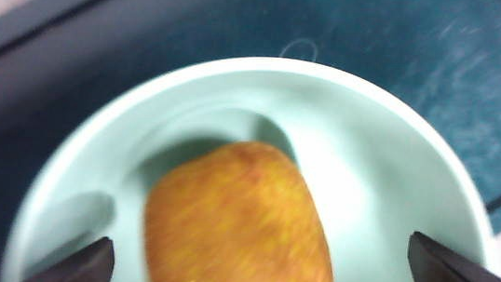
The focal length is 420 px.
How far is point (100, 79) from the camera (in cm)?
15.4
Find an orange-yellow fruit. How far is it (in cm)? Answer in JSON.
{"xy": [238, 260], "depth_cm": 11.5}
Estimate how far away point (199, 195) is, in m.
0.118
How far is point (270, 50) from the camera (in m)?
0.159
